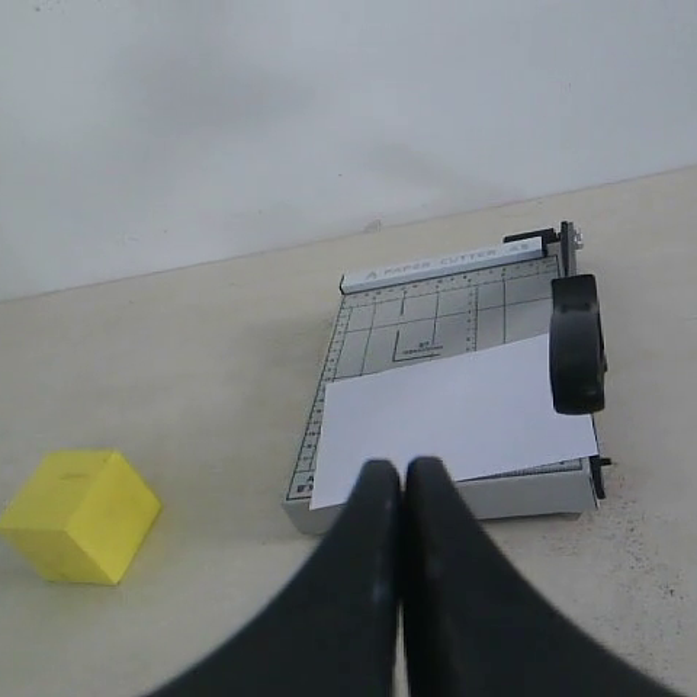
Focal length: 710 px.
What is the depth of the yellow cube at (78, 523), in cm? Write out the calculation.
Physical size ≈ 8.9 cm
Opposite edges: (40, 574), (125, 462)
Apparent size = √((125 − 40)² + (574 − 462)²) = 141 px
Depth = focal length × physical size / apparent size = 710 × 8.9 / 141 = 44.8 cm
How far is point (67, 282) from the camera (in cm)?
81.8
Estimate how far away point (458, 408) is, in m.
0.43
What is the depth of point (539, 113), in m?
0.62
